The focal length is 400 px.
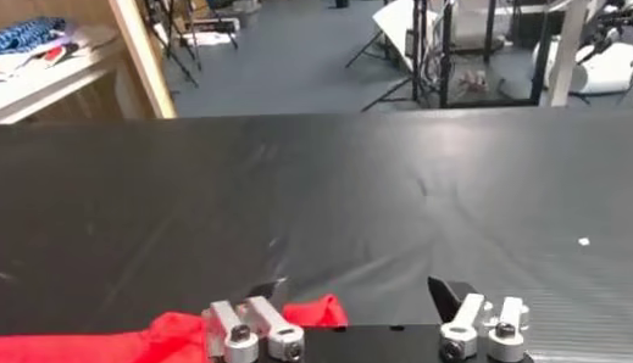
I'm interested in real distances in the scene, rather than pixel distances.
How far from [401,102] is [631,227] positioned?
2.281 meters

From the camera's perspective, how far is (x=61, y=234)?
0.389 metres

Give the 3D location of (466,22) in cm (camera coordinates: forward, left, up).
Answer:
(344.0, -130.4, 137.8)

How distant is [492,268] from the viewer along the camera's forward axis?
285 mm

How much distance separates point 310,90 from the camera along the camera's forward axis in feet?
9.693

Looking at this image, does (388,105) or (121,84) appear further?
(388,105)

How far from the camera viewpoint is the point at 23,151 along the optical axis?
21.97 inches

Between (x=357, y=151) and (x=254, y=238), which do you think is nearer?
(x=254, y=238)

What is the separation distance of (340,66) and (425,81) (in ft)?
4.038

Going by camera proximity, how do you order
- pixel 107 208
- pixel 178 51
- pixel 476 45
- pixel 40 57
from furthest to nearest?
pixel 178 51 → pixel 476 45 → pixel 40 57 → pixel 107 208

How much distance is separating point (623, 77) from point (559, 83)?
4.116ft

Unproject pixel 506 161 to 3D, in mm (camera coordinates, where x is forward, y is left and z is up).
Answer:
(398, -194, 20)

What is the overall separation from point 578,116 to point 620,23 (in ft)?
3.134

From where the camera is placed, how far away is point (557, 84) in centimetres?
142.7

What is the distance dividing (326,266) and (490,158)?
217mm

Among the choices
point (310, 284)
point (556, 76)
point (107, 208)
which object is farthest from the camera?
point (556, 76)

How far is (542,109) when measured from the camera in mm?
481

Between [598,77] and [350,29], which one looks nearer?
[598,77]

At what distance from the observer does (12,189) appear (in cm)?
47.4

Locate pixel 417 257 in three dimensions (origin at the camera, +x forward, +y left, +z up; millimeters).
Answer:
(305, -78, -59)

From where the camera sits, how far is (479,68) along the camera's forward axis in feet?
9.465

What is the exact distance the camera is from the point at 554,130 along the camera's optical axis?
43.7 cm

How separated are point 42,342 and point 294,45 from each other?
4055mm
